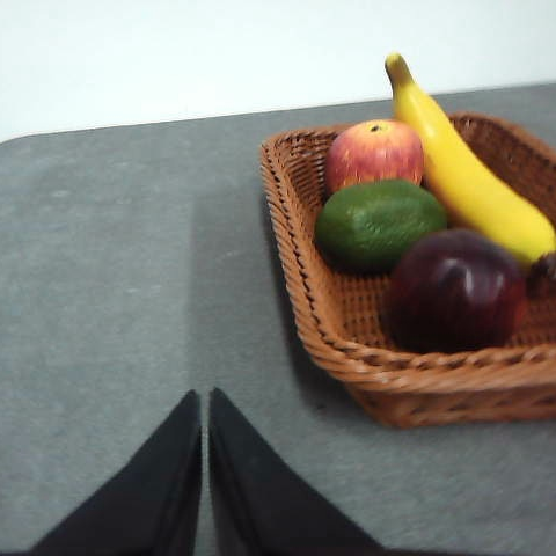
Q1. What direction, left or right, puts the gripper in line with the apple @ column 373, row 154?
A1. right

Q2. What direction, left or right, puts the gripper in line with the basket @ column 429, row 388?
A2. right

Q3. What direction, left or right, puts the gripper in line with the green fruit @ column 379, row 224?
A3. right

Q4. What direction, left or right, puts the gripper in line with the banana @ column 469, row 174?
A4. right

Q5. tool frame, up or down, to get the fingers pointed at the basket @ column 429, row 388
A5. down

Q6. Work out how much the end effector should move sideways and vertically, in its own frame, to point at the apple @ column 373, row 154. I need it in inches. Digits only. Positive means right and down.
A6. 4.4, -1.0

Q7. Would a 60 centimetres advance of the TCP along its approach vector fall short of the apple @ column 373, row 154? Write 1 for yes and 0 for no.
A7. 0

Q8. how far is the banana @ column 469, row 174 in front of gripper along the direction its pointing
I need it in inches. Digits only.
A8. 10.0

